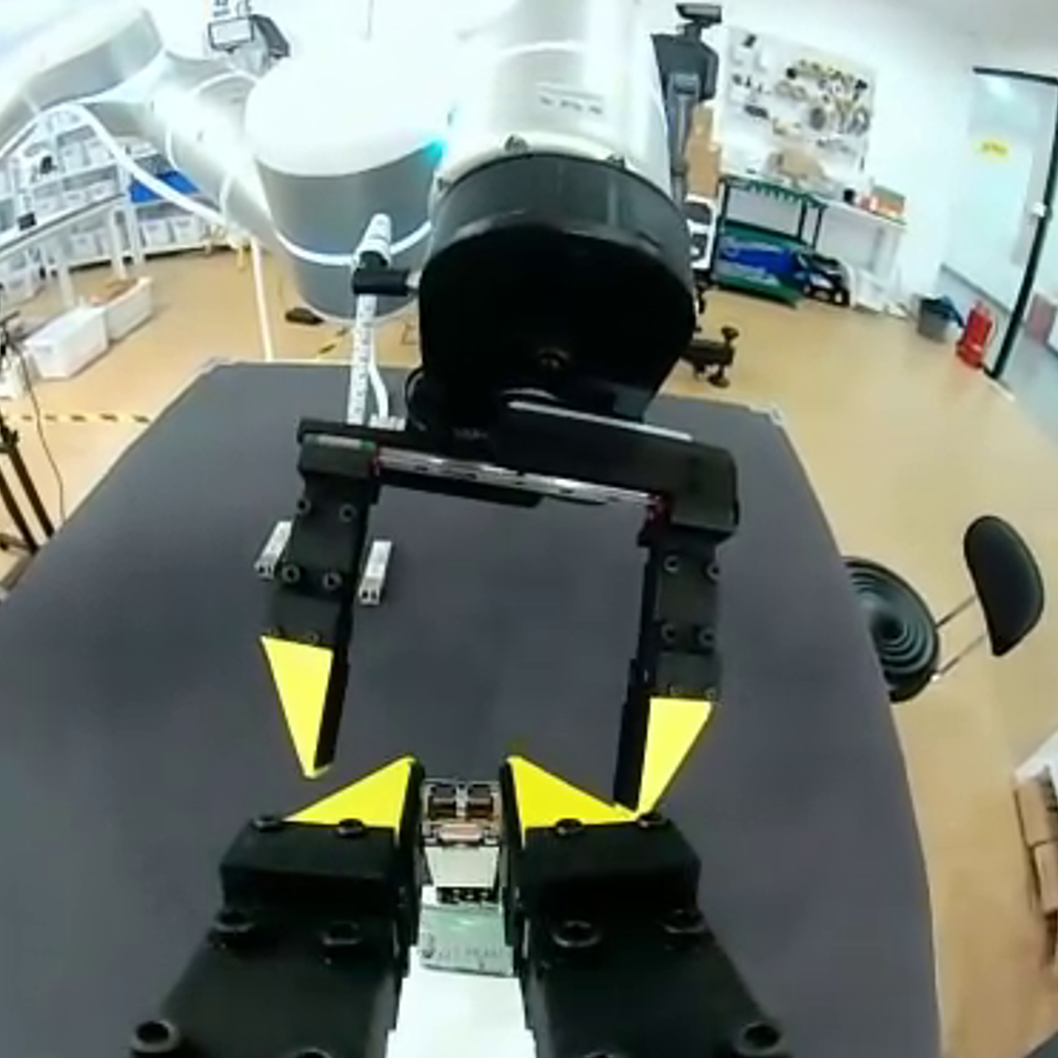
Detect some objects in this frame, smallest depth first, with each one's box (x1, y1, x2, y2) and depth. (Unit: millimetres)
white box: [26, 305, 108, 379], 2378 mm
cardboard box: [684, 106, 721, 200], 2511 mm
white box: [100, 277, 151, 342], 2690 mm
red fire extinguisher: [955, 302, 995, 368], 2735 mm
cardboard box: [767, 148, 824, 185], 2848 mm

